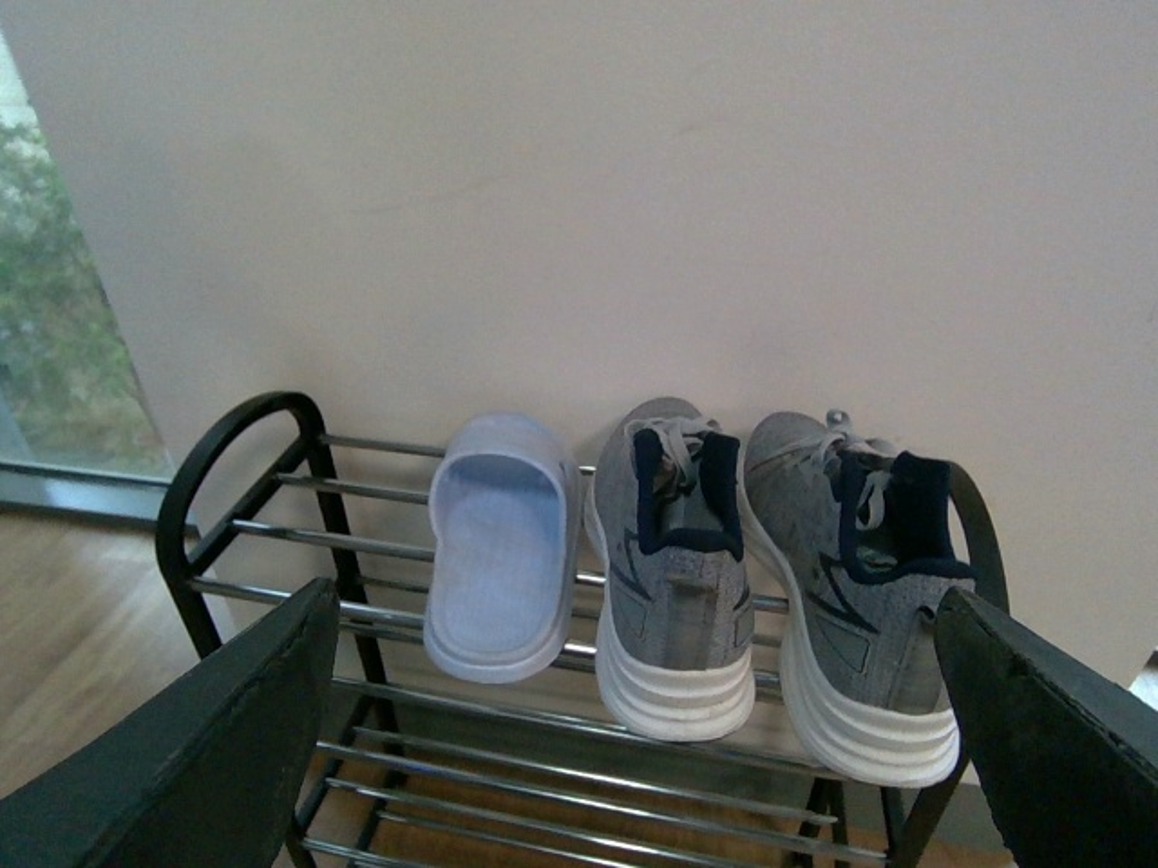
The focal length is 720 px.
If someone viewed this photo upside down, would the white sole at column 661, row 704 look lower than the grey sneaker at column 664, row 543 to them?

no

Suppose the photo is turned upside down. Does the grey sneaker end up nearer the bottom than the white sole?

yes

